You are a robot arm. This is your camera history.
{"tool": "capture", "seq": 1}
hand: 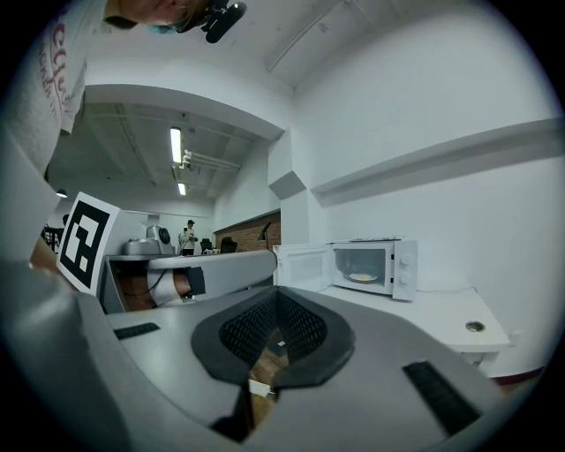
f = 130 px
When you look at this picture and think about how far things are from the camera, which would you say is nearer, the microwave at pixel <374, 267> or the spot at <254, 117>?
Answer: microwave at pixel <374, 267>
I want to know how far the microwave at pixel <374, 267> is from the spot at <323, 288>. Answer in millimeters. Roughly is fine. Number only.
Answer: 377
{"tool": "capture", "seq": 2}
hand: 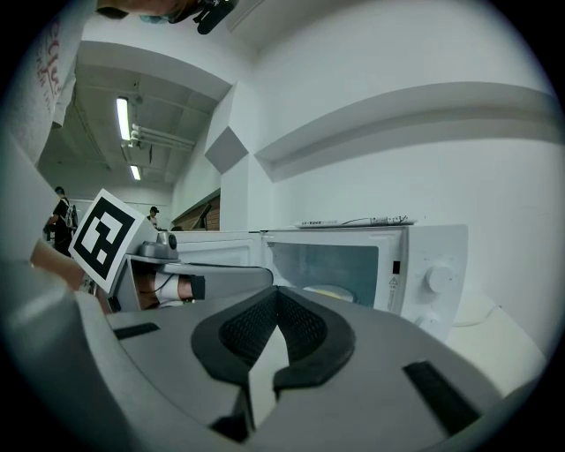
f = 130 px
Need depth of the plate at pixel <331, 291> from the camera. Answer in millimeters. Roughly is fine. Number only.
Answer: 360
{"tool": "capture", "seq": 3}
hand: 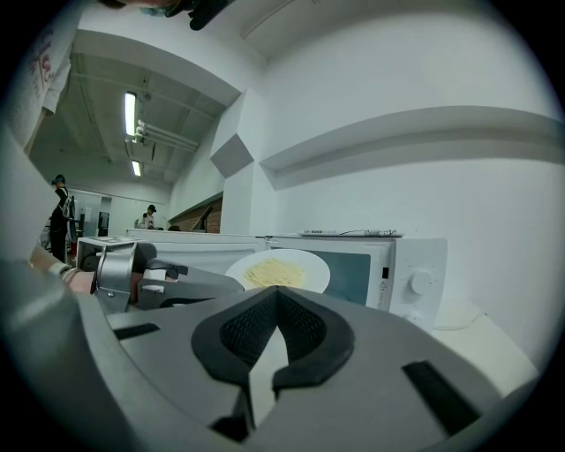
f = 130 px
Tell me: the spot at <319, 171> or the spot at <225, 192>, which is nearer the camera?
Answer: spot at <319, 171>
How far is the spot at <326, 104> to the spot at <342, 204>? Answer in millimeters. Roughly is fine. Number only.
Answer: 519
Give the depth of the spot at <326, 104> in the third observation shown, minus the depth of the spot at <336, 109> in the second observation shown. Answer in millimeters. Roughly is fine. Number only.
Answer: 108
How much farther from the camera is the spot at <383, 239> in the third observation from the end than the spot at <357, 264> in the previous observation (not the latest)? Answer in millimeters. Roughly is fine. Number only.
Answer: 73
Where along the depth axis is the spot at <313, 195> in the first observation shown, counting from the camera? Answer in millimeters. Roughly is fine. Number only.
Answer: 1171
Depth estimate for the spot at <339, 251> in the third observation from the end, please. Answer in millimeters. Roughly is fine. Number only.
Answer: 799
